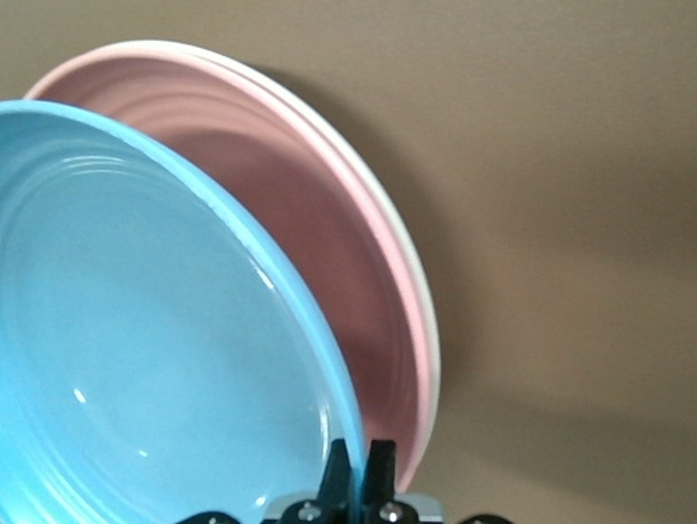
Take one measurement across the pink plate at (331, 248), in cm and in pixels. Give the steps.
Physical span ≈ 15.2 cm
Edges: (113, 43), (439, 384)
Apparent span = √((439 − 113)² + (384 − 43)²) = 472 px
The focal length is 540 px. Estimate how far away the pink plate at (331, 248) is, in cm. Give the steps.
Depth = focal length × physical span ÷ apparent span = 540 × 15.2 ÷ 472 = 17.4 cm
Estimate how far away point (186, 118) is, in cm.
18.6
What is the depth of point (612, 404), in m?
0.178
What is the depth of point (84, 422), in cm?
21.9
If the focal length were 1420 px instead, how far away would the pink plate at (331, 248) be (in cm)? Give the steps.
Depth = focal length × physical span ÷ apparent span = 1420 × 15.2 ÷ 472 = 45.7 cm
